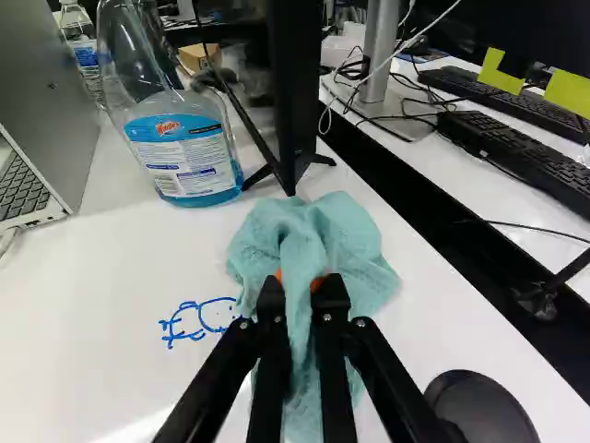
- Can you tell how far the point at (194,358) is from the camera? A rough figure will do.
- 0.19 m.
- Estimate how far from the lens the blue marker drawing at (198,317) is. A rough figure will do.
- 0.21 m.
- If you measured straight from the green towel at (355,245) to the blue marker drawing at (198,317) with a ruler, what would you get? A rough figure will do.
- 0.16 m.
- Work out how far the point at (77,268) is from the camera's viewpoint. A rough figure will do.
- 0.24 m.
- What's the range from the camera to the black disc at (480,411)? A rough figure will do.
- 0.16 m.
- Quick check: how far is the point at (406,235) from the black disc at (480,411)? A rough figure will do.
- 0.17 m.
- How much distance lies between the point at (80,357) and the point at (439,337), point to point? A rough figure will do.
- 0.31 m.
